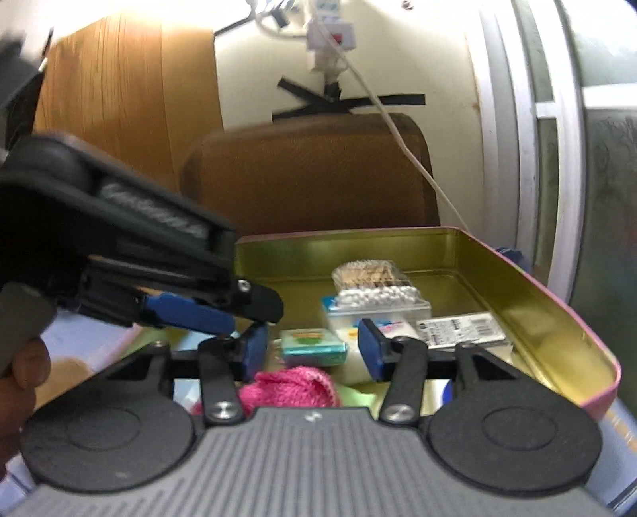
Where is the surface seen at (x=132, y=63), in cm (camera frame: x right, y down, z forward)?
(-29.1, -30.6, 33.4)

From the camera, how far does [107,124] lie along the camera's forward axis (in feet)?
1.199

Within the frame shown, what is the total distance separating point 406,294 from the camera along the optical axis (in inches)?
9.25

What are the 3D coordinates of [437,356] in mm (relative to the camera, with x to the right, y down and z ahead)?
(40, 33, 85)

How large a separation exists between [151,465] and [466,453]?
0.057 meters

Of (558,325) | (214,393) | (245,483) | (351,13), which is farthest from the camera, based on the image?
(351,13)

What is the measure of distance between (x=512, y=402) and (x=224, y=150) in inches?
15.91

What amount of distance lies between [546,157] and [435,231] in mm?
218

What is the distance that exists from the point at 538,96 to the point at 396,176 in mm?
262

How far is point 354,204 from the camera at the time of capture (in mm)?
394

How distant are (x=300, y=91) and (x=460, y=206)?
0.997ft

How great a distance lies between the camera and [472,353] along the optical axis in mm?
77

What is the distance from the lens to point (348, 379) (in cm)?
19.0

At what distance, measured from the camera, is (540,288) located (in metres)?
0.172

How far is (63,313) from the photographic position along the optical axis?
1.197 ft

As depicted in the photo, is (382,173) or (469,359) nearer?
(469,359)

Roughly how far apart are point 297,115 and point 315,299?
0.254 m

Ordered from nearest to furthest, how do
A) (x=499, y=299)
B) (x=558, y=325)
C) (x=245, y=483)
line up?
(x=245, y=483)
(x=558, y=325)
(x=499, y=299)

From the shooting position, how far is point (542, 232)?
0.348 m

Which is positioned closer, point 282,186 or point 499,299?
point 499,299

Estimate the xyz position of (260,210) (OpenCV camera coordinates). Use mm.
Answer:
(-71, -57, 390)

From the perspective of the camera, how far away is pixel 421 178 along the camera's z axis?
0.392 metres

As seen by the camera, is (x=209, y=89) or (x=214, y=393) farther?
(x=209, y=89)
